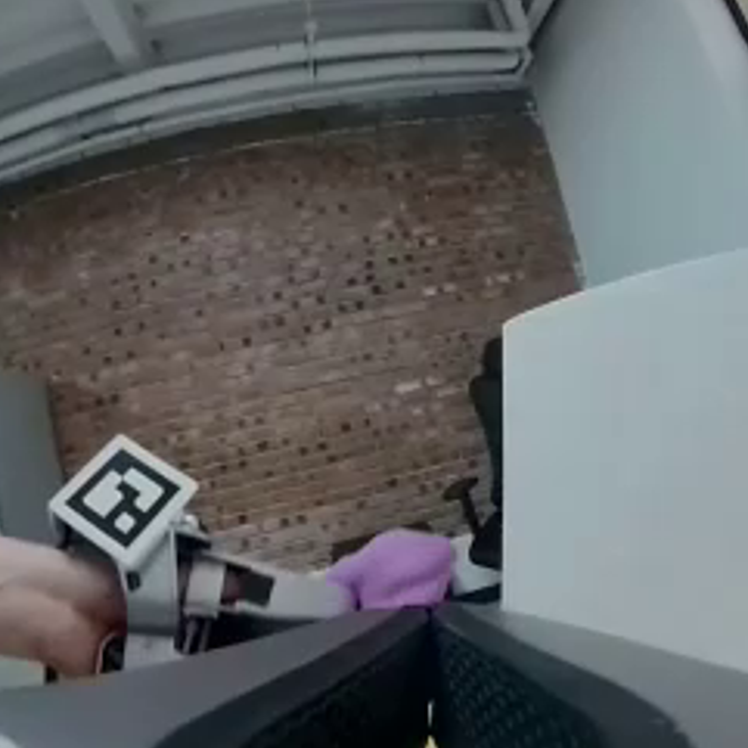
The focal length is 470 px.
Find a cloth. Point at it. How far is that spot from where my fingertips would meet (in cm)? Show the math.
Where the fingertips would meet: pixel (405, 597), depth ≈ 10.7 cm
Cloth: pixel (401, 566), depth ≈ 30.2 cm
Ahead = object depth - fingertip depth = 30.2 - 10.7 = 19.5 cm
Right of the fingertips ≈ -1.5 cm
Down from the fingertips ≈ 7.4 cm
Straight-line distance = sqrt(ahead^2 + right^2 + down^2) = sqrt(19.5^2 + (-1.5)^2 + 7.4^2) = 20.9 cm
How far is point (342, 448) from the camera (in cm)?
207.9
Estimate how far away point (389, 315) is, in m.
2.139
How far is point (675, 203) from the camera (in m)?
1.585
